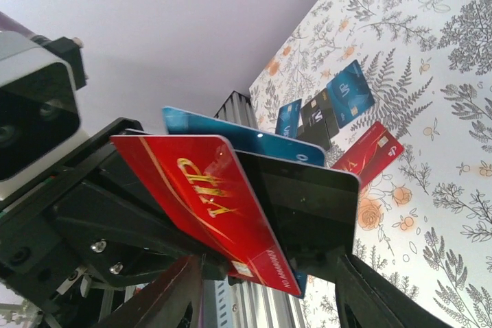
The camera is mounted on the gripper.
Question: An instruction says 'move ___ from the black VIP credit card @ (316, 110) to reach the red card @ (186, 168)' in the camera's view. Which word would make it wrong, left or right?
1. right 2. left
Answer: 1

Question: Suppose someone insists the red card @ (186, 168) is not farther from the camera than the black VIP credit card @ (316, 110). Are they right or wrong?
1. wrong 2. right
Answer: 2

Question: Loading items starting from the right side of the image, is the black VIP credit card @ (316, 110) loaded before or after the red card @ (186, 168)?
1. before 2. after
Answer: 1

